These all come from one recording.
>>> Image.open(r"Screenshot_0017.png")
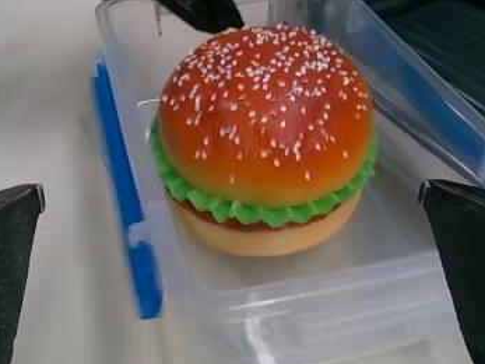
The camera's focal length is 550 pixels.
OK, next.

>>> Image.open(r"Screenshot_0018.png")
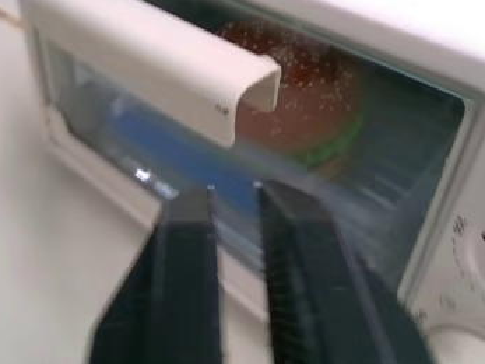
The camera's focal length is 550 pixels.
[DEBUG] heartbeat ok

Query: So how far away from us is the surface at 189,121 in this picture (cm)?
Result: 20.7 cm
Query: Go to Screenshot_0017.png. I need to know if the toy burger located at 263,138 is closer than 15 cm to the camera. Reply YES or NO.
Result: NO
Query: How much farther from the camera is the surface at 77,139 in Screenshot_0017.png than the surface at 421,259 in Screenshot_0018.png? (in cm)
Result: 13.8 cm
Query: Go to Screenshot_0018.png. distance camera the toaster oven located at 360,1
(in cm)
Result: 17.0 cm
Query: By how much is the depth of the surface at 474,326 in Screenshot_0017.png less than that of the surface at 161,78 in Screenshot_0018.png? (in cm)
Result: 11.7 cm
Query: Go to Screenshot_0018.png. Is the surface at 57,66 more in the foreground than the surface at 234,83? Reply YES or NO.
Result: NO
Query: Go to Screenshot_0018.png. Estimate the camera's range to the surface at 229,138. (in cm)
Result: 19.7 cm
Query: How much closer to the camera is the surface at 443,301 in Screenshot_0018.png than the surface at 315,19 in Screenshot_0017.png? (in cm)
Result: 14.5 cm
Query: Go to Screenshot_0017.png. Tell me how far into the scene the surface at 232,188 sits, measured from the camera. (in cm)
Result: 22.0 cm
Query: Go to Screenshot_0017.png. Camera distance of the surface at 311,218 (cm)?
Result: 22.9 cm
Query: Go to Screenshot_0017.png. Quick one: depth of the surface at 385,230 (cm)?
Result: 28.3 cm
